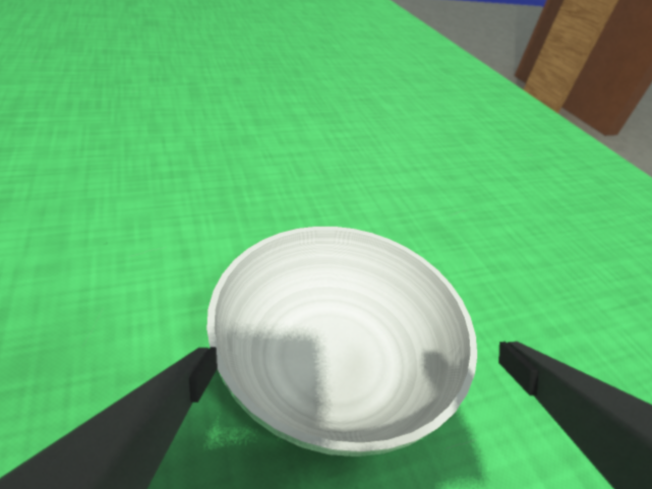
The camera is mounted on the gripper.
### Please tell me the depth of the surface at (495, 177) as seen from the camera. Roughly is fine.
39 cm.

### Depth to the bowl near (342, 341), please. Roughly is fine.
23 cm.

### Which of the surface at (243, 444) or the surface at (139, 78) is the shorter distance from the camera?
The surface at (243, 444).

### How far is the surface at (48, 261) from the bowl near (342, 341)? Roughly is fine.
18 cm.

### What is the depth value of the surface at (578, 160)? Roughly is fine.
44 cm.

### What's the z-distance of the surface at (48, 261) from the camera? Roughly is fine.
25 cm.

